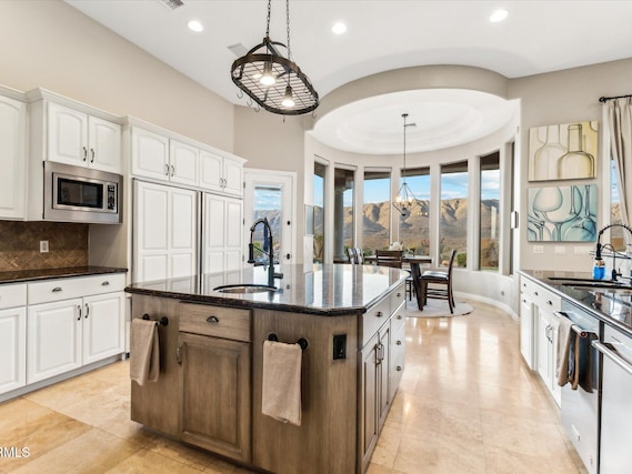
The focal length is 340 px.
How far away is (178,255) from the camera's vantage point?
3786 millimetres

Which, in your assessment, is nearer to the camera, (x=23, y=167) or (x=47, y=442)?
(x=47, y=442)

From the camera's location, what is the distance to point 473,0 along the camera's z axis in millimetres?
3246

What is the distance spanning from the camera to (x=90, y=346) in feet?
9.61

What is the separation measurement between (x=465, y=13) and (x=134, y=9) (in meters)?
3.33

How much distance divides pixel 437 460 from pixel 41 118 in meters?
3.75

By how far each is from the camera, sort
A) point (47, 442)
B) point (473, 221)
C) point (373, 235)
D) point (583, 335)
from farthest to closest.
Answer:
point (373, 235), point (473, 221), point (47, 442), point (583, 335)

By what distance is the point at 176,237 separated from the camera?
12.3 ft

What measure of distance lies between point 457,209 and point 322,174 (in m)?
2.92

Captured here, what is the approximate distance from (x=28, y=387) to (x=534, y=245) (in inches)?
223

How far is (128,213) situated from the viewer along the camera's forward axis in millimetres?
3277

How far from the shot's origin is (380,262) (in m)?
5.96

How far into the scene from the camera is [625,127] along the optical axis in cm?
413

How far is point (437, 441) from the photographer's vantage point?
208 cm

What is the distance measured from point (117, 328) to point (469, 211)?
6252mm

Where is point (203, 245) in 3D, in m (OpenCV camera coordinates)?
(-1.40, 0.11, 4.15)

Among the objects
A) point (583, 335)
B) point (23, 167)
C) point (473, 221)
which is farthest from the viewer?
point (473, 221)

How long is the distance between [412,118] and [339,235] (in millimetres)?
2876

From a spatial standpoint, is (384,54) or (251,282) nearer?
(251,282)

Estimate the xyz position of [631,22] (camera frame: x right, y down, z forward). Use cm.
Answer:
(324, -221, 356)

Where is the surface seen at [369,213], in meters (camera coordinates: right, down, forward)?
(1.23, -0.54, 7.87)

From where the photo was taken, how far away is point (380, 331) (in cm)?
194

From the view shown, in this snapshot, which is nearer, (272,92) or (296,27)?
(272,92)
